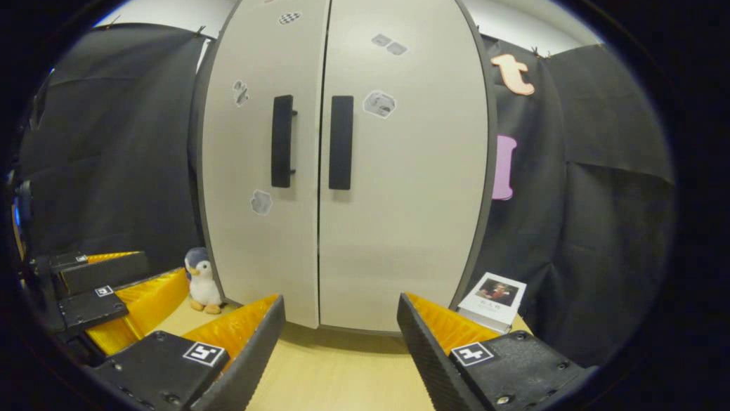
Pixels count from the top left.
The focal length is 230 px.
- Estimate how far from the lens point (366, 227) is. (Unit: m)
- From the viewpoint of this photo, point (366, 227) is 0.311 m away.
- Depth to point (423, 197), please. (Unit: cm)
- From the lens, point (423, 197) is about 29.2 cm away.
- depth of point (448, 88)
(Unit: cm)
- The camera sees point (448, 88) at a depth of 25.2 cm.
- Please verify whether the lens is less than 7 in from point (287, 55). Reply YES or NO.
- NO
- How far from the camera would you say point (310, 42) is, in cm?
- From where the picture was taken, point (310, 42) is about 25.0 cm away.
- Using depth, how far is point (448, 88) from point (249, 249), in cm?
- The actual distance between point (448, 88) and point (249, 249) is close to 43.0 cm.
